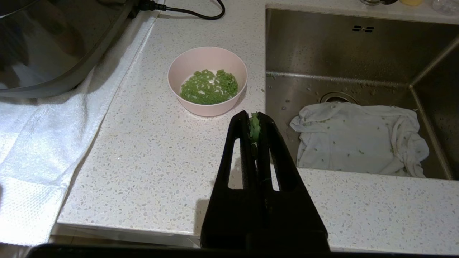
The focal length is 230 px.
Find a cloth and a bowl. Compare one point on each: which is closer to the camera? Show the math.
Cloth: at (360, 139), depth ~ 55.3 cm
Bowl: at (212, 58), depth ~ 37.8 cm
Compare the depths: 37.8 < 55.3
Answer: bowl
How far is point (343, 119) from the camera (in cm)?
57.1
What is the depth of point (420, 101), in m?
0.623
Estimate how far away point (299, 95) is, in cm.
62.4
